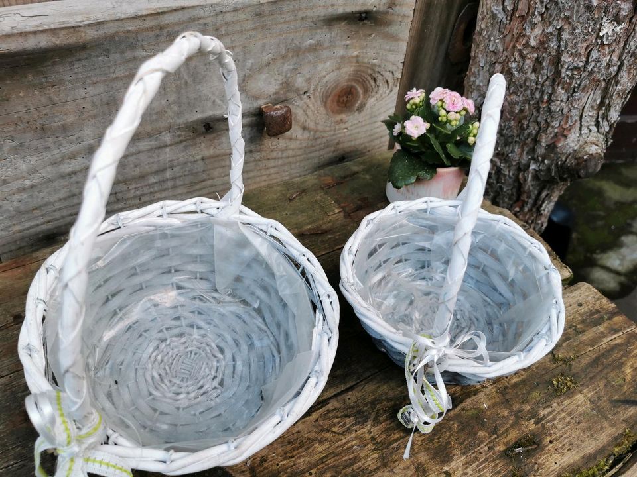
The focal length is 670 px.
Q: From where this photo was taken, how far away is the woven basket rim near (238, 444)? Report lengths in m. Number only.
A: 0.461
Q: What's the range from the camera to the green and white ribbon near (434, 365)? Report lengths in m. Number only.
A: 0.514
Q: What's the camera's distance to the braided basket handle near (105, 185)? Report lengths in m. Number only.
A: 0.407
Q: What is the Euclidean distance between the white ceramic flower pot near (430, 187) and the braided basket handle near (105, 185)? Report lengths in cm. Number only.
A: 41.2
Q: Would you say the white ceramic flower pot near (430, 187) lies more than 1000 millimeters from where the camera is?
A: No.
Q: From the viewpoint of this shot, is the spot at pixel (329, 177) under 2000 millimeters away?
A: Yes.
